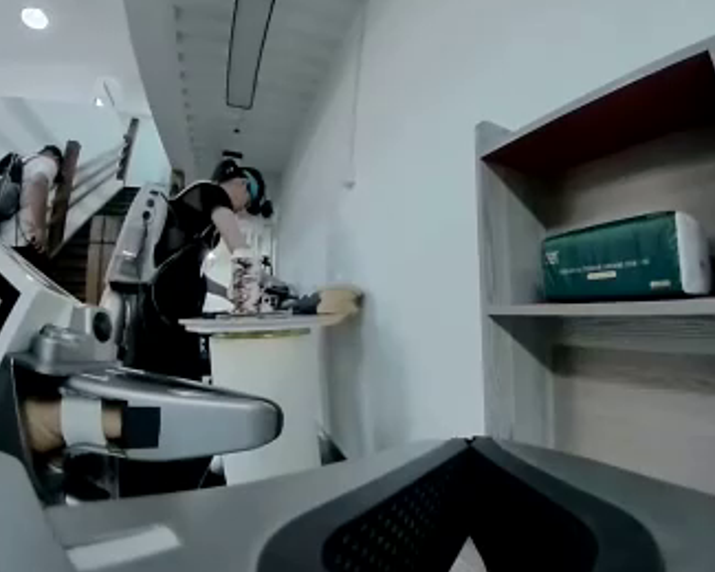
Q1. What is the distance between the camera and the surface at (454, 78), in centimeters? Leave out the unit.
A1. 71.3

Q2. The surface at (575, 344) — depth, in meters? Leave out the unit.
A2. 0.389

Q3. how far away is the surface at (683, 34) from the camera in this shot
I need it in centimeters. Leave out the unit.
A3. 21.3

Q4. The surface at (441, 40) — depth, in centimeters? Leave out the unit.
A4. 78.2

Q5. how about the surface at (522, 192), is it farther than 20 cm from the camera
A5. Yes.

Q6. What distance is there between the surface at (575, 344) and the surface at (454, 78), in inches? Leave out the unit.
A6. 27.1

